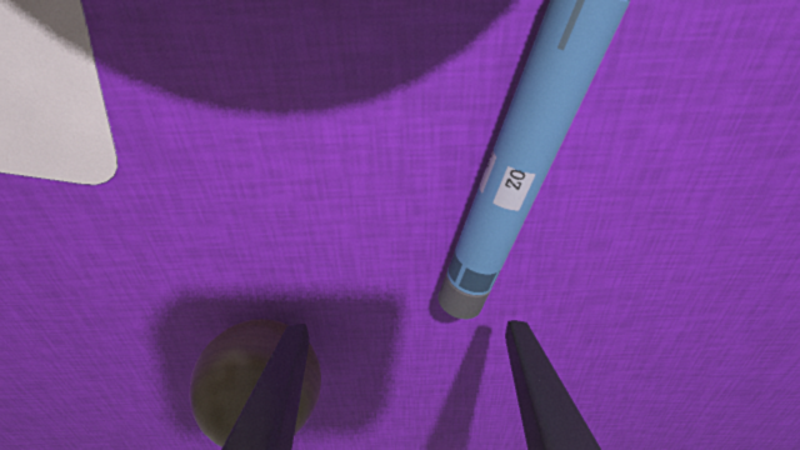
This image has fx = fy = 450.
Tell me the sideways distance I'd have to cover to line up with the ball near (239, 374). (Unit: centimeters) left: 5.0 centimeters
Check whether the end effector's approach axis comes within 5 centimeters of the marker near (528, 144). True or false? false
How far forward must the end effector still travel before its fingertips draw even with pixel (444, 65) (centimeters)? 1.9 centimeters
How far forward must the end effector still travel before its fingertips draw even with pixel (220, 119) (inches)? 0.7 inches
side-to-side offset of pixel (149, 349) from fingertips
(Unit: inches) left: 4.0 inches
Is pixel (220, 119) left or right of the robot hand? left
